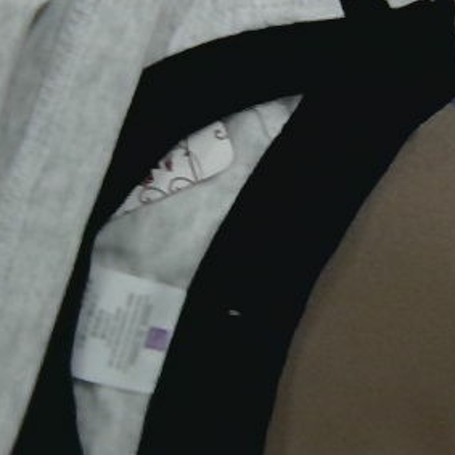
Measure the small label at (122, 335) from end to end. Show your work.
Actual span: about 2.5 cm
Endpoints: (109, 385), (139, 278)
Span in the image = sqrt((139 - 109)^2 + (385 - 278)^2) = 111 px
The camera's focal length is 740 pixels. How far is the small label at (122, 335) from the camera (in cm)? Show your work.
Distance from the camera = focal length * actual span / span in the image = 740 * 2.5 / 111 = 16.7 cm
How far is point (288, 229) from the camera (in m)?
0.19
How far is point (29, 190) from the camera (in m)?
0.17
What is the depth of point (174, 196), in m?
0.18
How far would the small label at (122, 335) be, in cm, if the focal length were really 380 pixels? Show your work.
Distance from the camera = focal length * actual span / span in the image = 380 * 2.5 / 111 = 8.6 cm
